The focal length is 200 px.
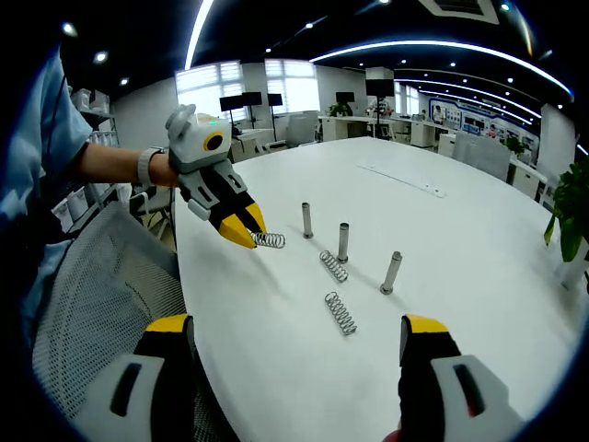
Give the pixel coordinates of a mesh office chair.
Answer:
(87, 305)

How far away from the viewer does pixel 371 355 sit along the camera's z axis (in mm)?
151

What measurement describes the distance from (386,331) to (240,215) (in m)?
0.222

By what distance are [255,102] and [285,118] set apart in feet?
3.256

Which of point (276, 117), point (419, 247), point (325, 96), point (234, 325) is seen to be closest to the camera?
point (234, 325)

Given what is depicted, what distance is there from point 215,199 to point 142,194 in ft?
5.686

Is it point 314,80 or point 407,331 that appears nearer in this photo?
point 407,331

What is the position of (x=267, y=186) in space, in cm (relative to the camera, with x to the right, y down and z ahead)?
(-8.5, -11.3, 52.3)

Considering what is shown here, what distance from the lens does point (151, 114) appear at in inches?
107.80

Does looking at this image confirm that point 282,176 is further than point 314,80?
No

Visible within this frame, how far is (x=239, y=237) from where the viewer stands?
0.217 metres

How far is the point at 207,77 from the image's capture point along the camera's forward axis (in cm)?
303.7

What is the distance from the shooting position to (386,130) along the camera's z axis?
345.3 centimetres

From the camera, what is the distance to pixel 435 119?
4.805 meters

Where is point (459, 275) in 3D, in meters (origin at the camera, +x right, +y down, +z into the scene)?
(0.239, 0.072, 0.206)

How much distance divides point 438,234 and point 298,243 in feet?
0.845

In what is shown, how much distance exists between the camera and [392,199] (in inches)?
16.01

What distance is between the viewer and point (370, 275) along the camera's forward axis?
0.239 m
